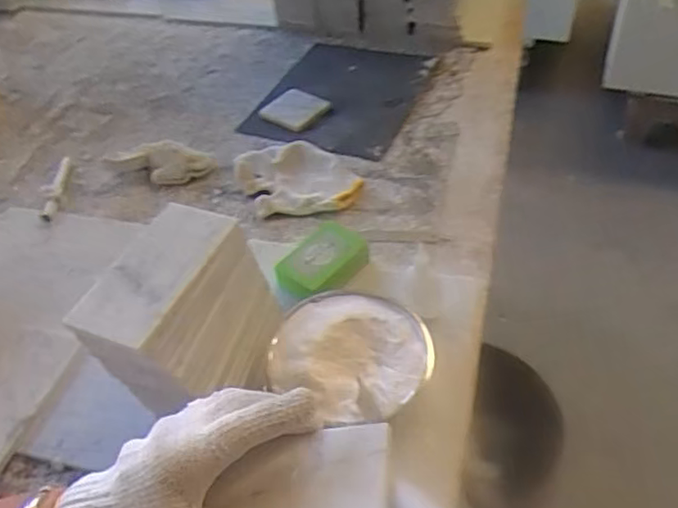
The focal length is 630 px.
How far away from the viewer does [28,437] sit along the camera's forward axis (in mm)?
569

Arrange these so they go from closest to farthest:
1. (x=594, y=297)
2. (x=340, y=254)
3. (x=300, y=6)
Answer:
(x=340, y=254) < (x=300, y=6) < (x=594, y=297)

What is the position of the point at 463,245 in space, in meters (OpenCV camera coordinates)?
(0.143, -0.010, 0.723)

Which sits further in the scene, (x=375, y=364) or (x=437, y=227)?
(x=437, y=227)

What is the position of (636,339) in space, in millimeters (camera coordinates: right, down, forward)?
(735, 211, 1555)

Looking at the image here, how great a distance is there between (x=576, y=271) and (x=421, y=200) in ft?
3.465

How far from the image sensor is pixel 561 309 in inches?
64.31

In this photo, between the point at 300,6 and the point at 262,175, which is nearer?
the point at 262,175

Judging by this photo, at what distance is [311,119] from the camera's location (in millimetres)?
873

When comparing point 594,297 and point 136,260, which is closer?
point 136,260

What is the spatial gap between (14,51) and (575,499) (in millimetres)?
1393

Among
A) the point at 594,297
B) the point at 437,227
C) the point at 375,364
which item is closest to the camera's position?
the point at 375,364

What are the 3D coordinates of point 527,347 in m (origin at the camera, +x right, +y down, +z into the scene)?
(0.477, 0.237, 1.591)

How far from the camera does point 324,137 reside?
2.787ft

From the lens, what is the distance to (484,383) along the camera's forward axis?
113.6cm

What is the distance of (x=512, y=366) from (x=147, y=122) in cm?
74.4

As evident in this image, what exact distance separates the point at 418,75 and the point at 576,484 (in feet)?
3.270

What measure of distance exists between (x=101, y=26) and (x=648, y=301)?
4.603ft

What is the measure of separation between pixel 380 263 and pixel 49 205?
40.4 centimetres

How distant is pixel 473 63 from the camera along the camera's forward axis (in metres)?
0.962

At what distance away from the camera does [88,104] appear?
903 mm

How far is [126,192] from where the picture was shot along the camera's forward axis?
78.8 centimetres

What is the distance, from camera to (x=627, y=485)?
1.380 m
